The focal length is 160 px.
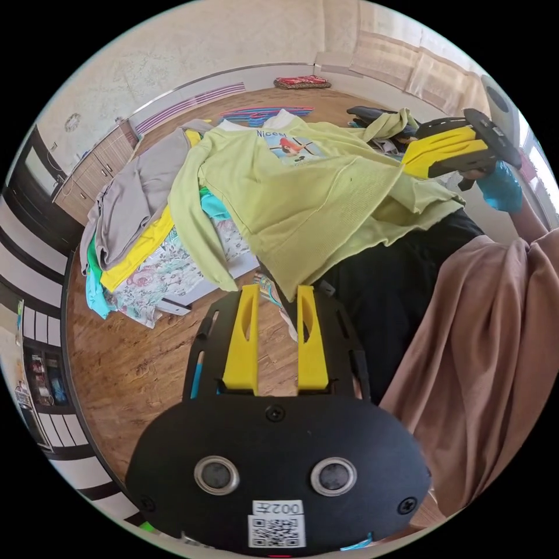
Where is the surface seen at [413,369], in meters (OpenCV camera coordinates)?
(0.119, 0.077, 0.109)

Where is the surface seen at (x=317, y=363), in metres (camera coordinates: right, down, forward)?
(0.016, 0.035, 0.068)

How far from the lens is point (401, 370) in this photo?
0.115 m

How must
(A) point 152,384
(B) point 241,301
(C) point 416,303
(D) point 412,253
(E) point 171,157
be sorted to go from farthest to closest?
(A) point 152,384 → (E) point 171,157 → (D) point 412,253 → (C) point 416,303 → (B) point 241,301

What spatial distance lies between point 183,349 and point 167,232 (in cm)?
67.2

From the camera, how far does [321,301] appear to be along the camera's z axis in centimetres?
10.1

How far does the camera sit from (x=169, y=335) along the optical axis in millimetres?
759

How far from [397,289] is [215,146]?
50.4cm

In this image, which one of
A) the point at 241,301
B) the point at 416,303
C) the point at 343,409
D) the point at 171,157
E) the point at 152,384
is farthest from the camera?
the point at 152,384

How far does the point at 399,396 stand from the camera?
109mm

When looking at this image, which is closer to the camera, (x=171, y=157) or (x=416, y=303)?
(x=416, y=303)

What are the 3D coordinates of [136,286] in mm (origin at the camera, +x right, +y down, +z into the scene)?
(-439, 8, 377)

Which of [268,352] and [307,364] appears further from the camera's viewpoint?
[268,352]

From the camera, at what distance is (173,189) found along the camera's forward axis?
268 mm

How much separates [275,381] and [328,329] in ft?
2.372

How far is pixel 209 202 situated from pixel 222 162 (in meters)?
0.094

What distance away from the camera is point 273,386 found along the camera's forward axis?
66.4 centimetres

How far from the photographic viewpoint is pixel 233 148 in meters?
0.296

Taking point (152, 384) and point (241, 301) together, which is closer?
point (241, 301)

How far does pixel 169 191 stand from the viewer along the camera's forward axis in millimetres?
297

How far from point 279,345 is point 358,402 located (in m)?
0.712

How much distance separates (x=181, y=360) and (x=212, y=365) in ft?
2.931

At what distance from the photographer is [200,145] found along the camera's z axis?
0.296 m
